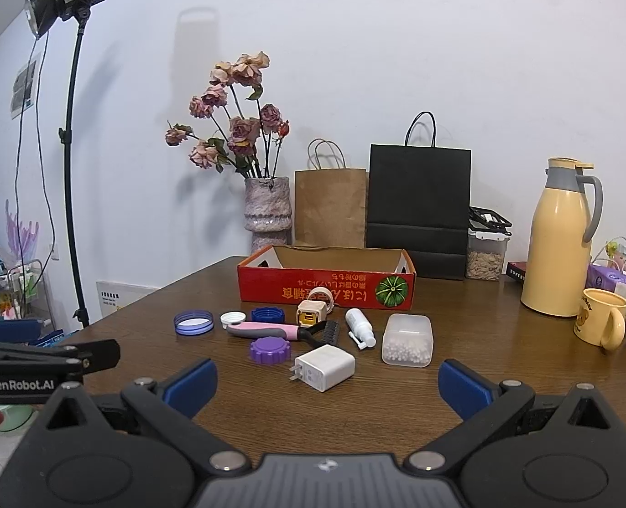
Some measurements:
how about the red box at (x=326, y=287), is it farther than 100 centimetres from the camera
No.
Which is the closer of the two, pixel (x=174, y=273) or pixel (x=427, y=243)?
Pixel (x=427, y=243).
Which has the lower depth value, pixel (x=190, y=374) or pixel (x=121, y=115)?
Pixel (x=190, y=374).
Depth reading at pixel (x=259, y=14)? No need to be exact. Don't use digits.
Ninety-one centimetres.
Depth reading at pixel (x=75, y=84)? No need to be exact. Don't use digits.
One hundred eighteen centimetres.
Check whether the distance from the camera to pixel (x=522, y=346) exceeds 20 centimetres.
Yes.
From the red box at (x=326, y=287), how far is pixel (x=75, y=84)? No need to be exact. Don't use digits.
One hundred fifty-eight centimetres.
